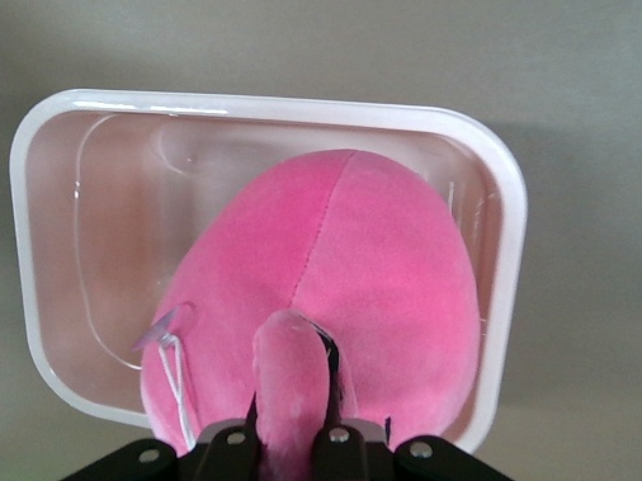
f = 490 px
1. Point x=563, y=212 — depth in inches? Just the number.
15.5
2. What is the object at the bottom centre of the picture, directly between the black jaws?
Part of a pink plush item
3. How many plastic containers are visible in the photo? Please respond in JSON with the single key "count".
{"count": 1}
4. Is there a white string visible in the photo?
Yes, a white string is visible.
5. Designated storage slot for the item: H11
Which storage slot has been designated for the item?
The designated storage slot is H11.
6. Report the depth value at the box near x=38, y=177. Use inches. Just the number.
13.3
